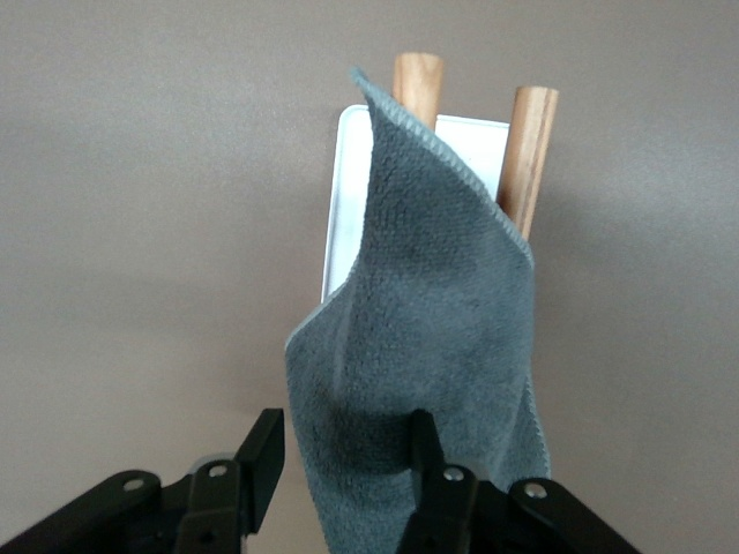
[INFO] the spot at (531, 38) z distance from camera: 9.6 inches
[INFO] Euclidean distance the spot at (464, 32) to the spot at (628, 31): 3.5 inches
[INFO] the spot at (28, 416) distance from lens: 11.9 inches
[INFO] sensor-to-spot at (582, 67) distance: 9.8 inches
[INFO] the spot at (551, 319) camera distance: 11.1 inches
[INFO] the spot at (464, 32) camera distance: 9.6 inches
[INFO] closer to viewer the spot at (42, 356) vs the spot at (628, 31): the spot at (628, 31)
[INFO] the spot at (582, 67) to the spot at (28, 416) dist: 16.3 inches
